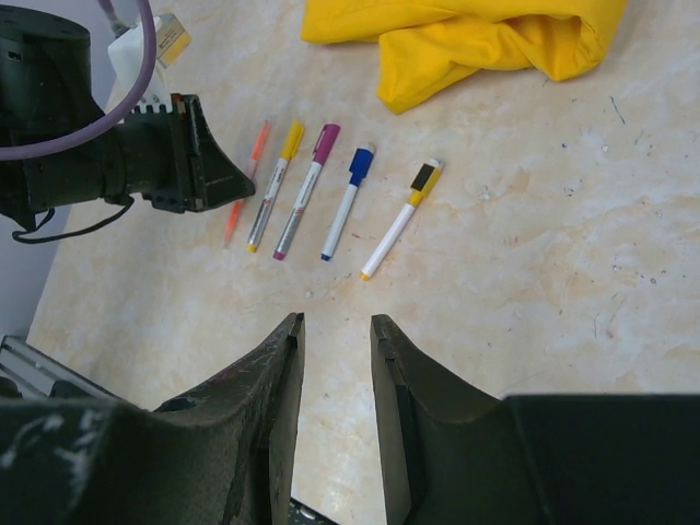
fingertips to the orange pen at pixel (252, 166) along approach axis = 30.4 cm
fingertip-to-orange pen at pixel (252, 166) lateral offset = 10.2 cm left
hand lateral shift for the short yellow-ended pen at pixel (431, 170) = 6.9 cm right
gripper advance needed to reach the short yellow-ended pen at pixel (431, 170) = 19.4 cm
